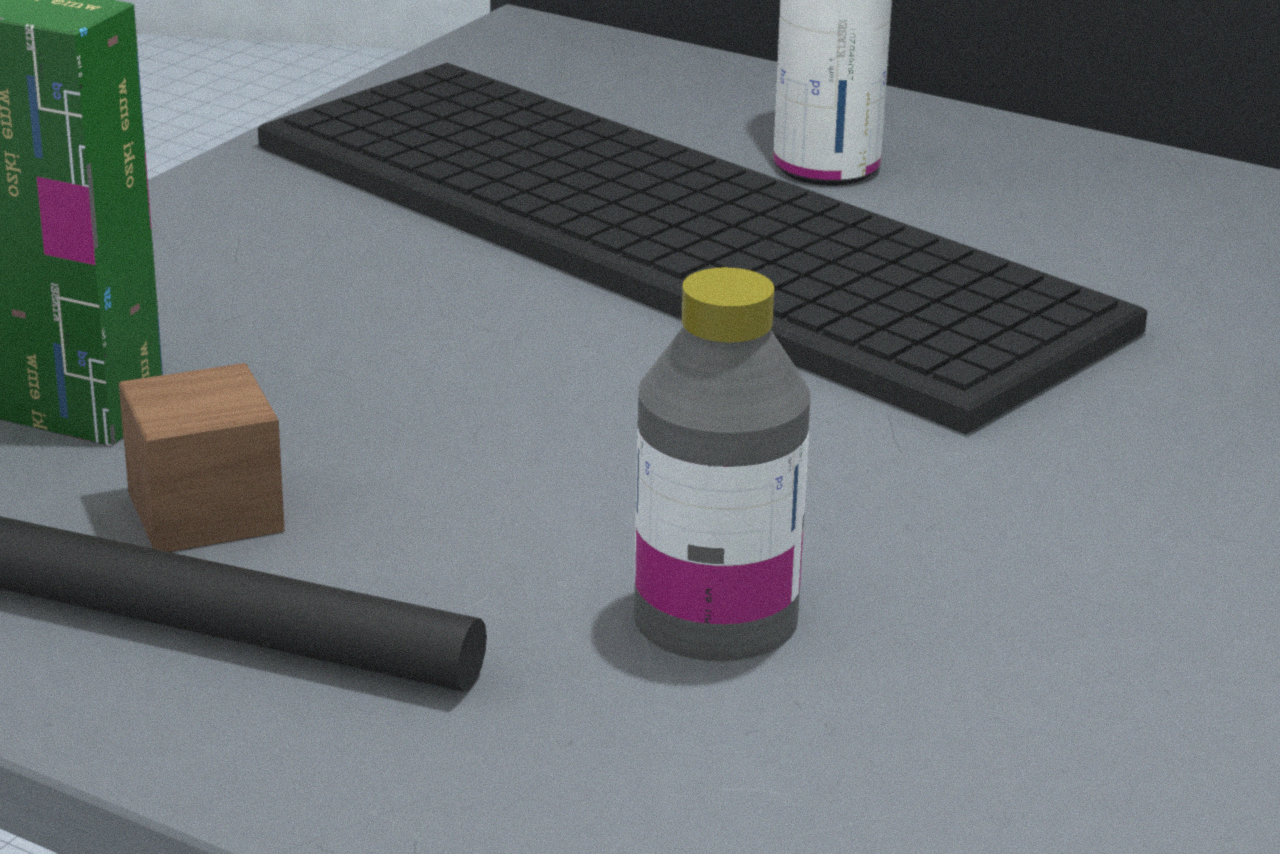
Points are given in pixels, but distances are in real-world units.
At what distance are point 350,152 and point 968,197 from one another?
30.0 cm

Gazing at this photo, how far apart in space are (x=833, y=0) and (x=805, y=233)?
4.83 inches

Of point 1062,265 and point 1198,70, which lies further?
point 1198,70

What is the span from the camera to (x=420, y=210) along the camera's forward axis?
120.2 cm

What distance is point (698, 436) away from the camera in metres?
0.83

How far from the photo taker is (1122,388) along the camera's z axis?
3.471 ft

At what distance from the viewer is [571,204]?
1176 mm

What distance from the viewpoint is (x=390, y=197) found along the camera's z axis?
121.5 centimetres

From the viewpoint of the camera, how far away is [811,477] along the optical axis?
986mm

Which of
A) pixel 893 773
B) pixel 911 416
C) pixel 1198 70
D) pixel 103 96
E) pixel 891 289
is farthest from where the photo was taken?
pixel 1198 70

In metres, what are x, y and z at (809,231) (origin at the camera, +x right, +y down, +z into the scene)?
(0.077, -0.088, 1.155)

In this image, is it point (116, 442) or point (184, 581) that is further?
point (116, 442)

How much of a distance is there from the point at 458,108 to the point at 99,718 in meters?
0.52

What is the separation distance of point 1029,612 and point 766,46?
57.2 centimetres

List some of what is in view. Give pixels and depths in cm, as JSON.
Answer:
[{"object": "block", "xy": [202, 457], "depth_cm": 91.5}, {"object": "bottle", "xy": [721, 477], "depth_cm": 83.7}]

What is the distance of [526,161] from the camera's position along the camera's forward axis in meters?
1.22

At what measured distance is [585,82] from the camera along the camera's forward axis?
1.37 meters

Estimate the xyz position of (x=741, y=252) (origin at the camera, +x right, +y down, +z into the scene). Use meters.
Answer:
(0.045, -0.078, 1.139)
